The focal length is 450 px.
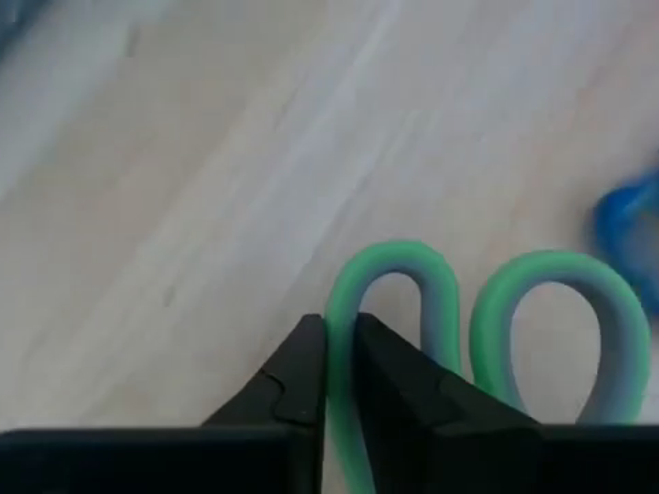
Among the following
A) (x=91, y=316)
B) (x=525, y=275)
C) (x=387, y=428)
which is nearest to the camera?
(x=387, y=428)

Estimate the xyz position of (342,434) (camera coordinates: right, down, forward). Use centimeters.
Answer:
(0.3, 4.3, 10.3)

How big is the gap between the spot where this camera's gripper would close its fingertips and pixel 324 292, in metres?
0.03

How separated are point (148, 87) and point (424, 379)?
0.443ft

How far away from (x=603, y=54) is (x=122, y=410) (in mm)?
208

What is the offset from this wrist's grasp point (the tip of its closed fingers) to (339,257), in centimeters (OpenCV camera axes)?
(0.2, -1.7, 3.4)

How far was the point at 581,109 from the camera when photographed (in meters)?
0.17

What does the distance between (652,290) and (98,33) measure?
0.20 meters

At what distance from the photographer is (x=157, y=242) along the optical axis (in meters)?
0.14

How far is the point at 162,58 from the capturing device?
154 millimetres

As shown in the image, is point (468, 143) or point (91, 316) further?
point (468, 143)

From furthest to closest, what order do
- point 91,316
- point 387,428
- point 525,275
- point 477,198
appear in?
point 477,198, point 91,316, point 525,275, point 387,428

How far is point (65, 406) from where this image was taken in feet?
0.41

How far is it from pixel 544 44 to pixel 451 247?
0.290 feet

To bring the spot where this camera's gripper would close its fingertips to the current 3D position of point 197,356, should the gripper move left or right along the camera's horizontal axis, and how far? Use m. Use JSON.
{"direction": "left", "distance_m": 0.041}

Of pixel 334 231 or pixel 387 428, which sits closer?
pixel 387 428

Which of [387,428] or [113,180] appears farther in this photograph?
[113,180]

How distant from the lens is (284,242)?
14.3cm

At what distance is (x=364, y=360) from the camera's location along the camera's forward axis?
0.287ft

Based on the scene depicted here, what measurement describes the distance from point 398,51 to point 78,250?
13.1cm

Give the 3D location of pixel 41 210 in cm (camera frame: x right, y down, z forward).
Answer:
(-9.3, -1.2, 13.7)

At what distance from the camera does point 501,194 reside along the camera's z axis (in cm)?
15.6

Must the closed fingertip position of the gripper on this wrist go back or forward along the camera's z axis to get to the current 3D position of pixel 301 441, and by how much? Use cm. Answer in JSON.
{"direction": "back", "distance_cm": 6.4}

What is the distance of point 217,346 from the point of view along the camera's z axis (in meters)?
0.13

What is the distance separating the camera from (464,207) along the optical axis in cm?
15.3

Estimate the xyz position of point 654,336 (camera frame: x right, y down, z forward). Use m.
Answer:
(0.103, 0.029, 0.149)

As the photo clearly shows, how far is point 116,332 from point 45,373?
23mm
